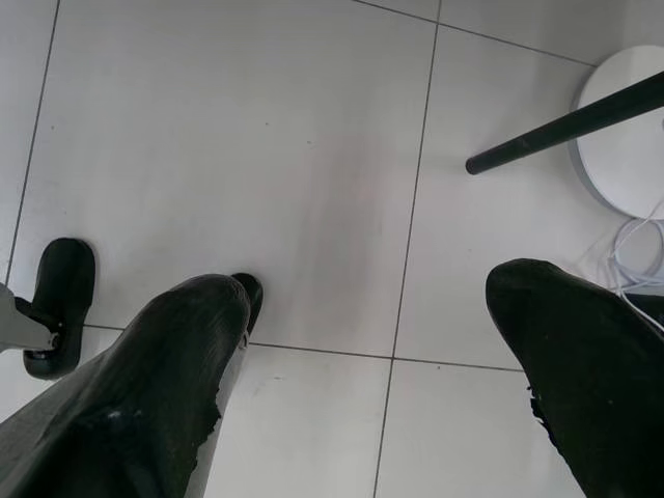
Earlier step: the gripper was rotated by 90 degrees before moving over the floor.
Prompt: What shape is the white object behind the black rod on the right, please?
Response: Round, like a disc

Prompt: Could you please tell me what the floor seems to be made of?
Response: Smooth tiles

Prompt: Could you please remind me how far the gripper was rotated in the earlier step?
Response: The gripper was rotated by 90 degrees.

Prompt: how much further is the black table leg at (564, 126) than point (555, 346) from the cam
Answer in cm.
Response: 37.2

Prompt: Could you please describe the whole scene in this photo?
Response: The camera looks down at a pale floor with thin dark grid lines, and two dark gripper fingers reach in from the bottom. On the right there is a black rod that looks like a furniture leg, in front of a round white object with a white cable beside it. On the left, a dark rounded part is attached to a grey piece at the edge of the view.

